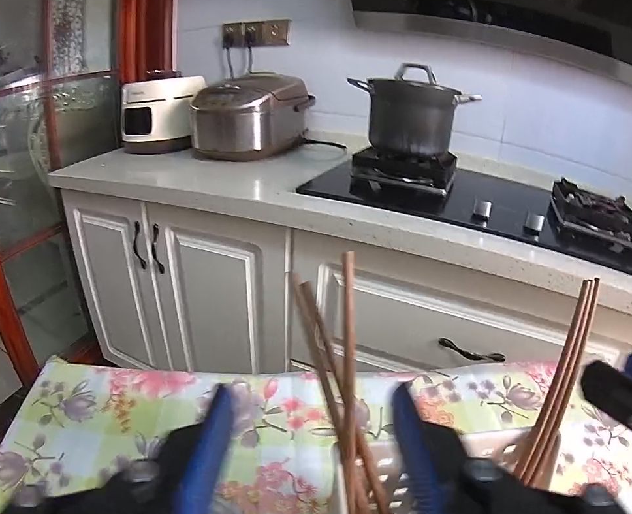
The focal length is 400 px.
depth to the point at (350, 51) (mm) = 1109
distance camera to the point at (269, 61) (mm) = 1220
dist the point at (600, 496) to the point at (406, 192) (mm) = 771
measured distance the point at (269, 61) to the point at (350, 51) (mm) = 281
